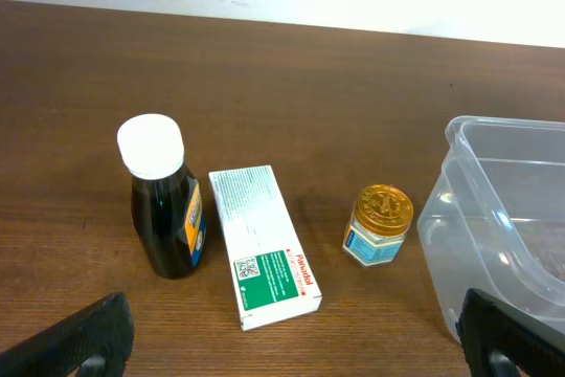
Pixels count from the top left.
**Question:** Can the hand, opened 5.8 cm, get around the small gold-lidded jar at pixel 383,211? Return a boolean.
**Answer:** True

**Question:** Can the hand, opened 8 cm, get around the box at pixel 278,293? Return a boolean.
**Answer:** True

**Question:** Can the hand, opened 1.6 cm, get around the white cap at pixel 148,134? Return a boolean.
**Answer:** False

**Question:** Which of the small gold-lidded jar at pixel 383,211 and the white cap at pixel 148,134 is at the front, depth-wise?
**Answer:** The white cap.

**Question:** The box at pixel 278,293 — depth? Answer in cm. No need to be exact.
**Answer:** ~21 cm.

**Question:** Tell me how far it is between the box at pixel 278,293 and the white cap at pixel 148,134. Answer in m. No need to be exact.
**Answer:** ~0.12 m.

